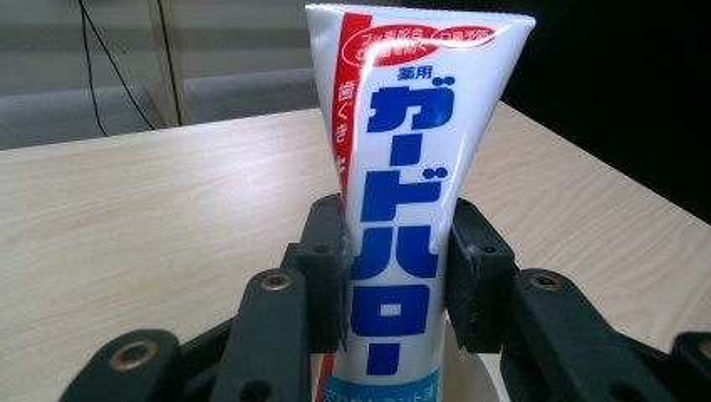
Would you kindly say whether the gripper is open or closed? Closed on an object
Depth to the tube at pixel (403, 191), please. about 8.3 cm
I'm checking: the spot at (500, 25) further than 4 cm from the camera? yes
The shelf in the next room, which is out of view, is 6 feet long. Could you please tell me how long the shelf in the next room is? 6 feet
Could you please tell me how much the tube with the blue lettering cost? I can't tell its price from the photo.
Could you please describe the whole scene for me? A dark gripper is holding a white tube with large blue Japanese lettering and a red stripe, above a light wood-grain tabletop. Part of a pale, rounded rim shows behind the tube at the bottom. In the background there are a light panelled surface with thin dark cables on the left and a very dark area on the right.
